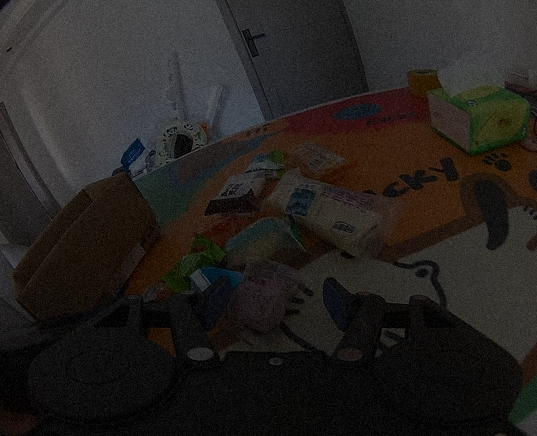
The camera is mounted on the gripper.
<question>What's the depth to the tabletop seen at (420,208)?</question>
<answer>about 196mm</answer>
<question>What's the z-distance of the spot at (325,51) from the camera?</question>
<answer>about 1550mm</answer>
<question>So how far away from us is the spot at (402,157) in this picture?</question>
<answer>about 264mm</answer>
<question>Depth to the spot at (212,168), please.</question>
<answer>about 444mm</answer>
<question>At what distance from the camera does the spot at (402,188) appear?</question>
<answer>about 224mm</answer>
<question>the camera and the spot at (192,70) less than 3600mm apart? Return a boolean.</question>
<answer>true</answer>
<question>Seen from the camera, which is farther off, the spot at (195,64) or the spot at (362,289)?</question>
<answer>the spot at (195,64)</answer>
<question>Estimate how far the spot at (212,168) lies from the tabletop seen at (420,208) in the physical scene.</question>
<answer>about 350mm</answer>
